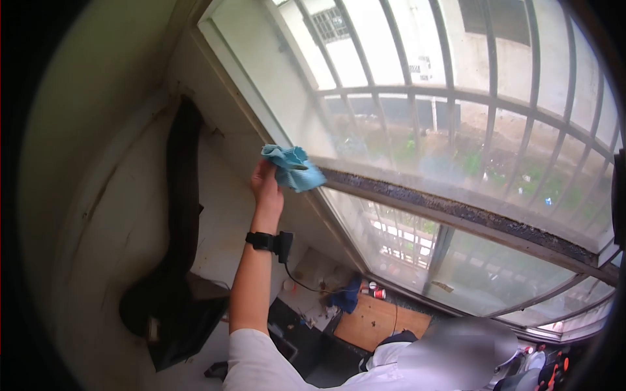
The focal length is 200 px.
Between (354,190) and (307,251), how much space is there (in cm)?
143.5

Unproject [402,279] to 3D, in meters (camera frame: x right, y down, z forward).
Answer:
(0.561, 0.565, 1.269)

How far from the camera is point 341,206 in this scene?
0.939m

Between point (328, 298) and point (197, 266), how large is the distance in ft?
3.211

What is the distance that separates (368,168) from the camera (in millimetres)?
480

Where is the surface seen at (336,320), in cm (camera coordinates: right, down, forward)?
(10.5, 92.8, 134.6)

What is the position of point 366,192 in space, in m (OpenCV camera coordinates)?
(0.109, -0.019, 0.493)

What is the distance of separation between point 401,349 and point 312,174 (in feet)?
1.886

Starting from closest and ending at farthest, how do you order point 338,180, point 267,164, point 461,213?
point 461,213
point 267,164
point 338,180

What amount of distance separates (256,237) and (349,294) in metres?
1.191

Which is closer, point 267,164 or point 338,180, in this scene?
point 267,164

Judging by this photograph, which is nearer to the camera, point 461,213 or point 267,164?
point 461,213

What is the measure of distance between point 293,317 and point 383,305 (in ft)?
2.414

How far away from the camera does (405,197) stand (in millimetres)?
432

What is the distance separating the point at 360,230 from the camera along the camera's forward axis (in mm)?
1160

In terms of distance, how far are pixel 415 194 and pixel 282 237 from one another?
31.0 cm

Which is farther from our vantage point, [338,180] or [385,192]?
[338,180]

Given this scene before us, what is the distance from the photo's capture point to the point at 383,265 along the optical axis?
4.634 feet

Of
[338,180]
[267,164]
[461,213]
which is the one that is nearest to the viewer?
[461,213]

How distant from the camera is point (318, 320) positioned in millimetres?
1408

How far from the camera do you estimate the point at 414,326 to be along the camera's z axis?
111.3cm

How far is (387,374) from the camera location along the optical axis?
0.299 m

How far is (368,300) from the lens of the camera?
1353mm
